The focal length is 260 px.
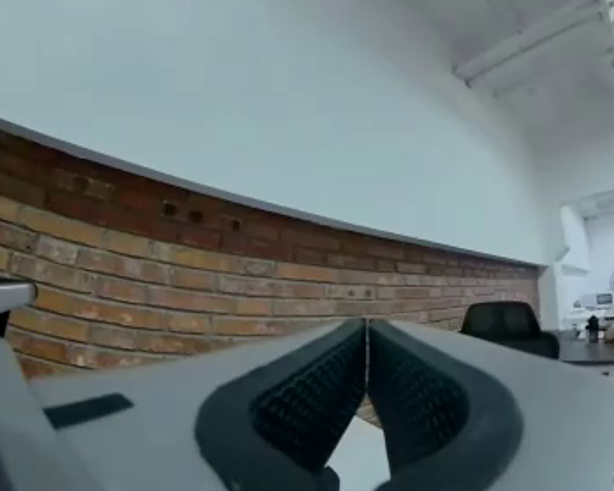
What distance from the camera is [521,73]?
58.70 inches

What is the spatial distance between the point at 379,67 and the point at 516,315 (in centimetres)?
129.7

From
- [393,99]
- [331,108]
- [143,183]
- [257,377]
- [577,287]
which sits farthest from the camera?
[577,287]

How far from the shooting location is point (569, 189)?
1.875 m

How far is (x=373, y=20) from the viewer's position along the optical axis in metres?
1.012

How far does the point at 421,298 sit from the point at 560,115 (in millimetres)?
2854

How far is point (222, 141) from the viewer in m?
0.663

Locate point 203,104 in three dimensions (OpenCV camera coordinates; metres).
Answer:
(-0.290, -0.353, 0.637)

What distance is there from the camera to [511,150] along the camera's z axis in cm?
180.4

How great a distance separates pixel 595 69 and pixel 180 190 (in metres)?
3.248

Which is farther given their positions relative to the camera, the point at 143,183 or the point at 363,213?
the point at 363,213

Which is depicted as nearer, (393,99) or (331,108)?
(331,108)

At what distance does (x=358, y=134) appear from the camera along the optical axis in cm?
89.7

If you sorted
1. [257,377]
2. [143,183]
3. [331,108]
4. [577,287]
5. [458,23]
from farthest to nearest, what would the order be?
[577,287] → [458,23] → [331,108] → [143,183] → [257,377]

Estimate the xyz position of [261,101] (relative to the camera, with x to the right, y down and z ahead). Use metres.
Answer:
(-0.151, -0.414, 0.716)

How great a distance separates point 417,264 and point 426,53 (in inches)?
51.16

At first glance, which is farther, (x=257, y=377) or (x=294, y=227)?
(x=294, y=227)

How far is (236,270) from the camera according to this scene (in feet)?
2.643

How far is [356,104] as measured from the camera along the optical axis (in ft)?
2.968

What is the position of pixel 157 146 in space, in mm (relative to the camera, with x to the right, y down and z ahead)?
(-363, -213, 585)

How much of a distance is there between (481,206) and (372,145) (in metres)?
0.896

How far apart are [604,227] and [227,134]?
534.2 cm

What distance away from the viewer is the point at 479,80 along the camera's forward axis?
144.8 cm
